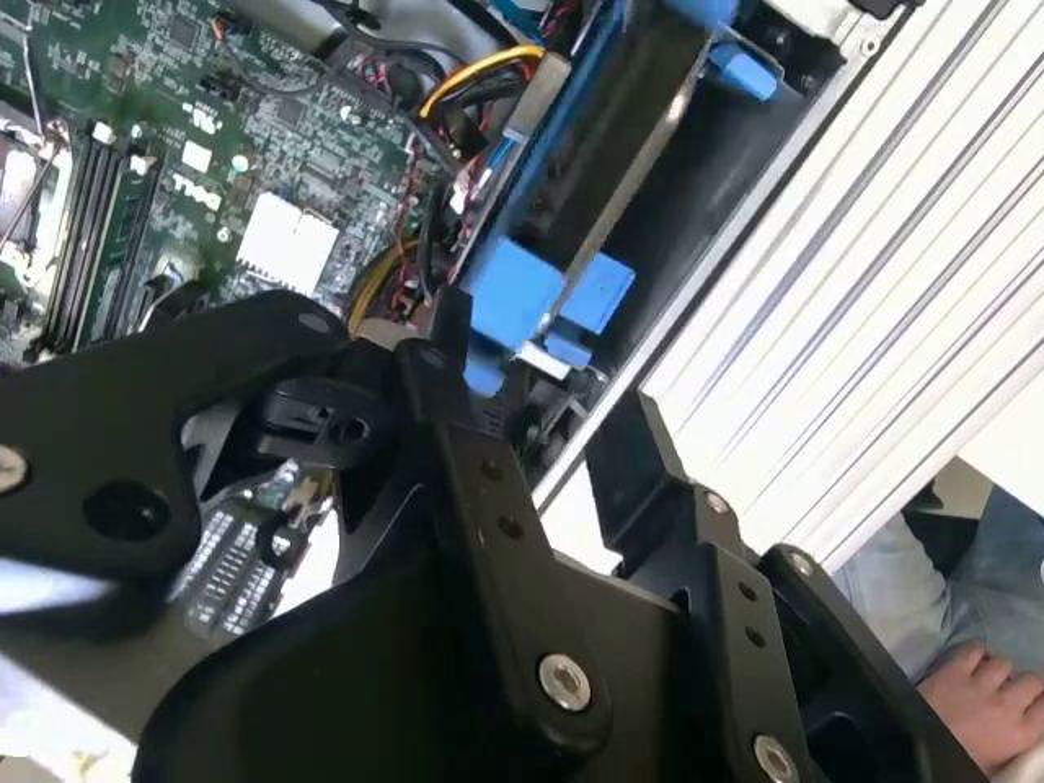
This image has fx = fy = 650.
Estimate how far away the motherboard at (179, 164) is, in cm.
35.3
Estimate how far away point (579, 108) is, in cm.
19.1
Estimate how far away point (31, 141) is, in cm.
33.5
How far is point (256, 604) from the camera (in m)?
0.39
